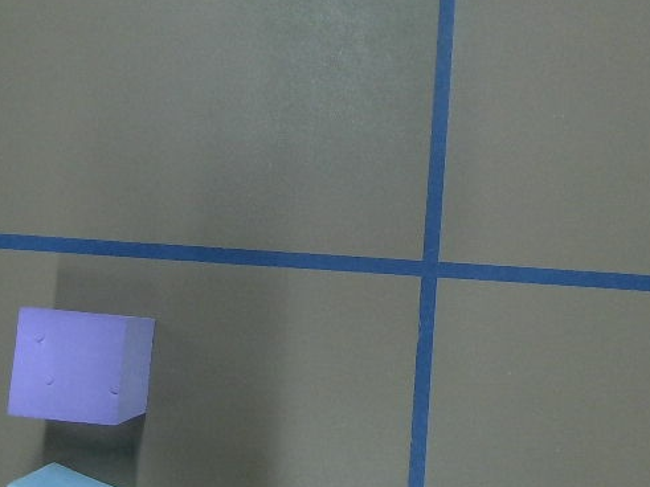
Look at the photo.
Would the purple block go between two walls 3 cm apart? no
Give me the depth of the purple block. Give it in cm. Digits only. 33.5
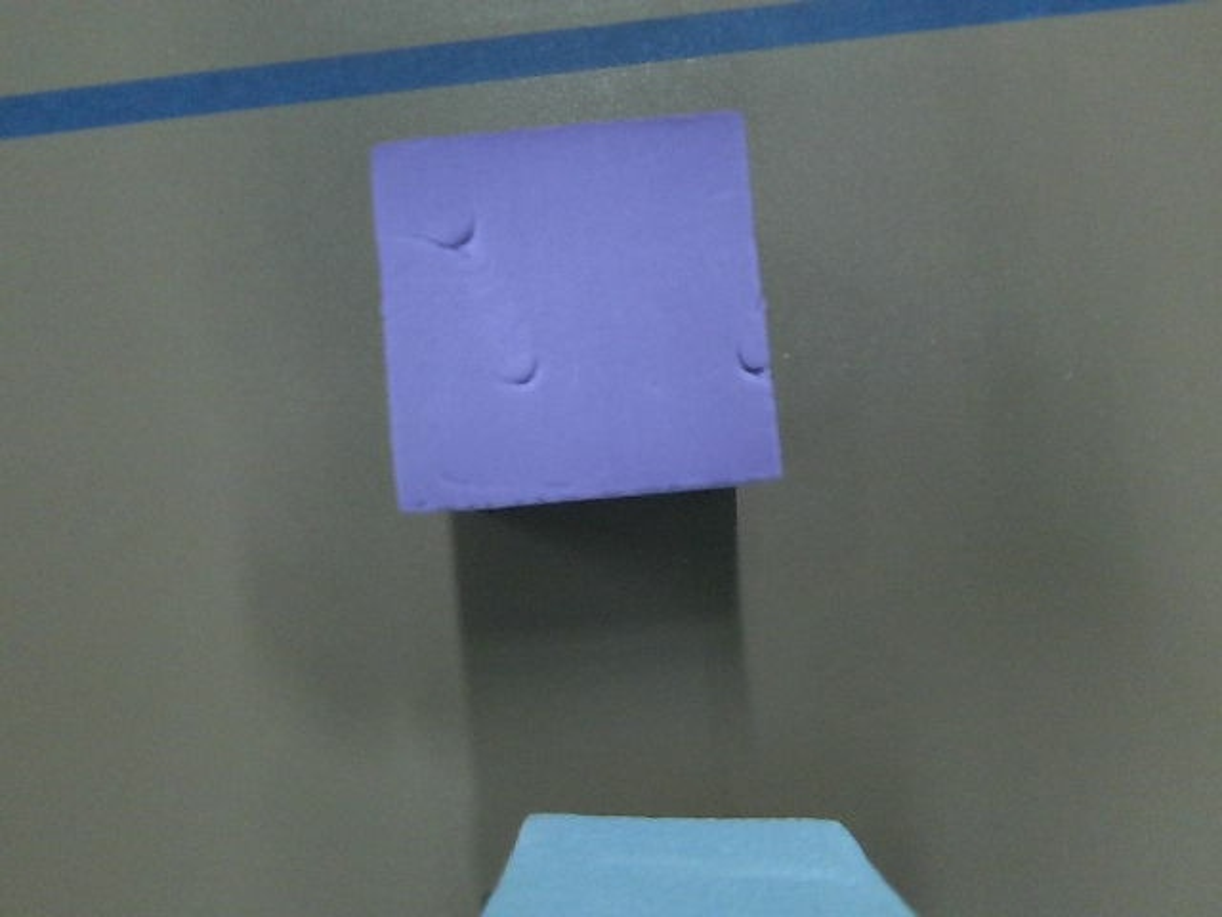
Give me the depth of the purple block at x=575, y=300. Give it in cm. Digits only. 14.0
